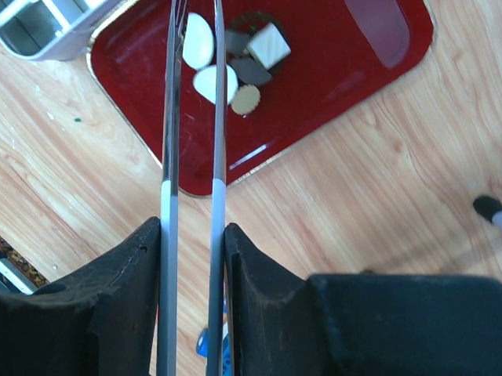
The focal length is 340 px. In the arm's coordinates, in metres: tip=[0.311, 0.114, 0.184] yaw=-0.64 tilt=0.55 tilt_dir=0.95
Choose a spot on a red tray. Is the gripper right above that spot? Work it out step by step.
Red tray: at (358, 39)
Spot straight below the gripper: (203, 147)
Error right in the picture ≈ 0.126 m
Error up in the picture ≈ 0.090 m
Picture right, in the arm's axes = (cos(yaw), sin(yaw)) = (cos(-0.64), sin(-0.64)) = (0.802, -0.597)
Picture up, in the arm's axes = (-sin(yaw), cos(yaw)) = (0.597, 0.802)
Move = error right * picture right + error up * picture up = 0.126 * (0.802, -0.597) + 0.090 * (0.597, 0.802) = (0.155, -0.003) m
Target = tip + move = (0.311, 0.114) + (0.155, -0.003) = (0.466, 0.111) m
Distance to move = sqrt(0.155^2 + (-0.003)^2) = 0.155 m
Lined up (within 0.02 m)? 0.155 >= 0.02, so no
